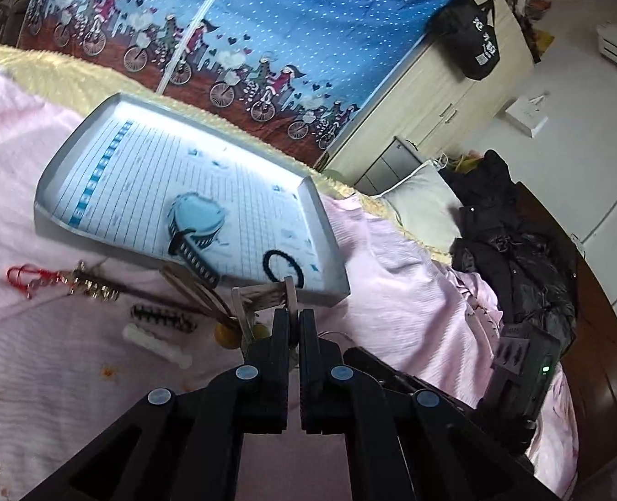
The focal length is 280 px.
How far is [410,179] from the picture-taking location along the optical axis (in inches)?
38.39

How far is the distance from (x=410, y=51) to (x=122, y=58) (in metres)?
1.145

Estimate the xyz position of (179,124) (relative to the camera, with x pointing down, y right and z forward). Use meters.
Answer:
(-0.183, -0.186, 0.347)

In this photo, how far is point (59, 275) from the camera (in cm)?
14.9

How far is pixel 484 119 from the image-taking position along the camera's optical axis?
127.9 centimetres

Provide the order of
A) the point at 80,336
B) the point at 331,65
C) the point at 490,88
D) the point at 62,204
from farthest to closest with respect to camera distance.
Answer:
the point at 490,88, the point at 331,65, the point at 62,204, the point at 80,336

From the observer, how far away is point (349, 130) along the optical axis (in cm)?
120.9

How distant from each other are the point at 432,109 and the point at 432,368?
50.47 inches

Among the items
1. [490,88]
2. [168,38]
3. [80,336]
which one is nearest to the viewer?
[80,336]

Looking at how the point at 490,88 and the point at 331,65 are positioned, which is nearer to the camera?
the point at 331,65

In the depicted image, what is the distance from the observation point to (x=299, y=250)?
1.245 feet

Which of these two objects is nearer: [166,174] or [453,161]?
[166,174]

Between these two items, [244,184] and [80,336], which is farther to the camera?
[244,184]

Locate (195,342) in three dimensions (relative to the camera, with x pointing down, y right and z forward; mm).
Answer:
(75, -90, 205)

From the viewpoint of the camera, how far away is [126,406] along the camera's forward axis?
11.9 centimetres

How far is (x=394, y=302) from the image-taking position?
0.429 m

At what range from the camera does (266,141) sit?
1093 mm

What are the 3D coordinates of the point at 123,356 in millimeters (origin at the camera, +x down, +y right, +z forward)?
(72, -122, 149)

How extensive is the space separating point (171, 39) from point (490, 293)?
1.270 metres

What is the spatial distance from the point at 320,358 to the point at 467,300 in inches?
29.90

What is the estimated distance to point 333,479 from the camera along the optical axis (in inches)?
6.86

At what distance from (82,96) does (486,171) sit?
1401 mm

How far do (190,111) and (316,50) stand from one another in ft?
2.149
